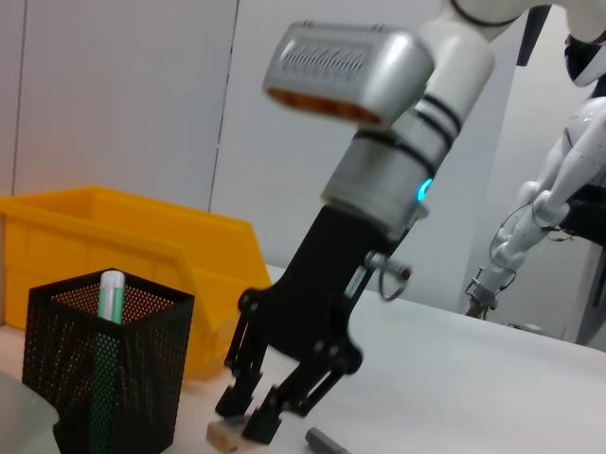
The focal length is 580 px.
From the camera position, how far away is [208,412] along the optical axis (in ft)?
1.471

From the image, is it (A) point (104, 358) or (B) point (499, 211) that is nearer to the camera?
(A) point (104, 358)

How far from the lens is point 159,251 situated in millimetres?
453

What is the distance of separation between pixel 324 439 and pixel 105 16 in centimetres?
45.1

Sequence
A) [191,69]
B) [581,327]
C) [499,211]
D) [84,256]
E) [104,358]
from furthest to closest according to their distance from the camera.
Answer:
1. [499,211]
2. [581,327]
3. [191,69]
4. [84,256]
5. [104,358]

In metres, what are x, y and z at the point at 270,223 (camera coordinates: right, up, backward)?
(-0.040, 0.009, -0.888)

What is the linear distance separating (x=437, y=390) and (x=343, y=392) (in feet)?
0.338

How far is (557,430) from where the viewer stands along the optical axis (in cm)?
51.7

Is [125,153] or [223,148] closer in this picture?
[125,153]

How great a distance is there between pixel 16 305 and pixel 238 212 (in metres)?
0.420

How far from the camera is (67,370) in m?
0.337

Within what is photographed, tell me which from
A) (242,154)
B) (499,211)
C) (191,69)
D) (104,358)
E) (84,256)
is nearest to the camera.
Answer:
(104,358)

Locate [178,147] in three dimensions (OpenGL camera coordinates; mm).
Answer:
(-158, 110, -774)

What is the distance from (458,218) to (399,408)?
1.280 ft

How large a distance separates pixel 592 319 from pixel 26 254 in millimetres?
1881

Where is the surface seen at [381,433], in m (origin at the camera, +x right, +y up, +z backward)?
(0.067, -0.163, -0.461)

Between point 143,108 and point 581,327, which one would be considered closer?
point 143,108

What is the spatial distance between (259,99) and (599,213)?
140.4cm

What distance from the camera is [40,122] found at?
0.527 m

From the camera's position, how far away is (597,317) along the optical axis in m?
1.913

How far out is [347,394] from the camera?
51.4 centimetres

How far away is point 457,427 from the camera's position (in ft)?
1.613

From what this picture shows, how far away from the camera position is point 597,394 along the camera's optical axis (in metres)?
0.610
